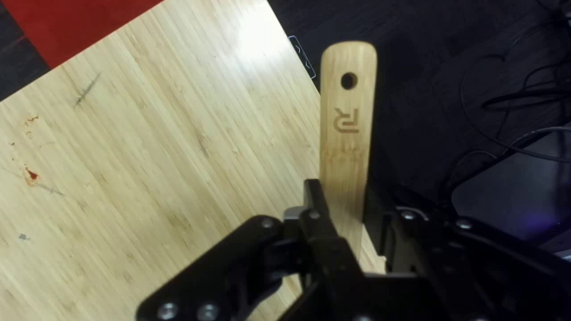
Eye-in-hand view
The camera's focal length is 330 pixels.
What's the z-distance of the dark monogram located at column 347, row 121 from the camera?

~15.2cm

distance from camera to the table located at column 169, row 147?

~34.8cm

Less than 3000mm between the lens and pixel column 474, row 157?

yes

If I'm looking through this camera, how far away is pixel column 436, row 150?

~126.2cm

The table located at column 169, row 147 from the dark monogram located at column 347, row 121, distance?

~24.8cm

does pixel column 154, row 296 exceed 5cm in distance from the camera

yes

